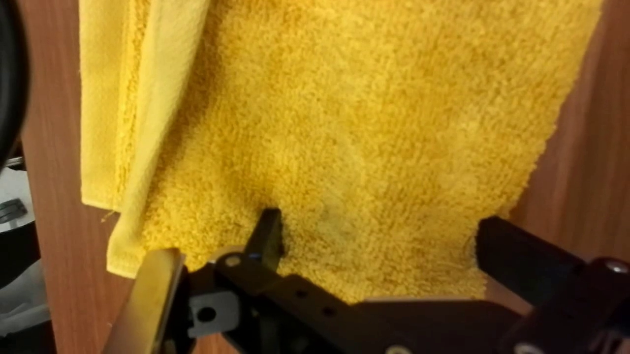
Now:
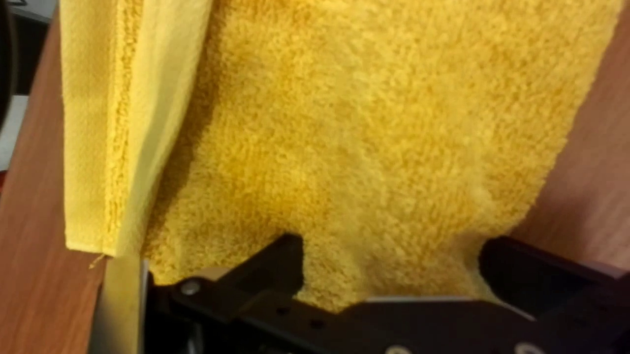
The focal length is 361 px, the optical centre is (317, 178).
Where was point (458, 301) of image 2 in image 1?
on the gripper
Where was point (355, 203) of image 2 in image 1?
moved
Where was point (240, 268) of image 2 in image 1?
on the gripper
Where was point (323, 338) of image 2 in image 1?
on the gripper
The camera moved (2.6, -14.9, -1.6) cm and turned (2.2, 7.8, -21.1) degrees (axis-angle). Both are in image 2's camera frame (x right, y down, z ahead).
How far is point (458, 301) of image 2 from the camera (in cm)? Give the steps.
Match in image 1: it moves with the camera, so can't triangulate
Depth ≈ 9.3 cm
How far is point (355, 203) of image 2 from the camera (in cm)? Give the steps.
Match in image 1: it moved, so can't triangulate
Depth ≈ 12.3 cm
